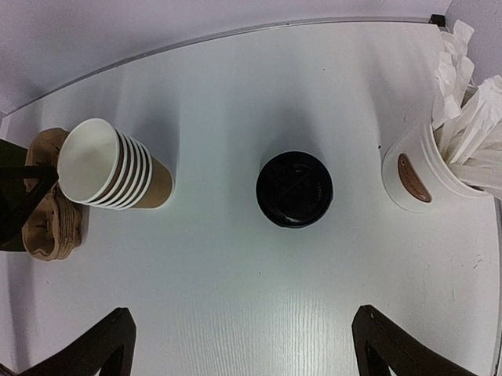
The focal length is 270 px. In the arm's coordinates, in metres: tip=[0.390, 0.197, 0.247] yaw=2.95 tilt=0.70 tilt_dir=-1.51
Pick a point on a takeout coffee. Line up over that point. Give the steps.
Takeout coffee: pixel (294, 189)
Where the gripper would land: (285, 269)
Error right in the image ≈ 0.016 m
Error up in the image ≈ 0.094 m
Image right, in the arm's axes = (cos(yaw), sin(yaw)) = (cos(2.95), sin(2.95)) = (-0.982, 0.190)
Image up, in the arm's axes = (-sin(yaw), cos(yaw)) = (-0.190, -0.982)
Move = error right * image right + error up * image up = 0.016 * (-0.982, 0.190) + 0.094 * (-0.190, -0.982) = (-0.034, -0.089) m
Target = tip + move = (0.390, 0.197) + (-0.034, -0.089) = (0.356, 0.108) m
Length of the move = sqrt((-0.034)^2 + (-0.089)^2) = 0.095 m
Already lined up (within 0.02 m)? 0.095 >= 0.02, so no
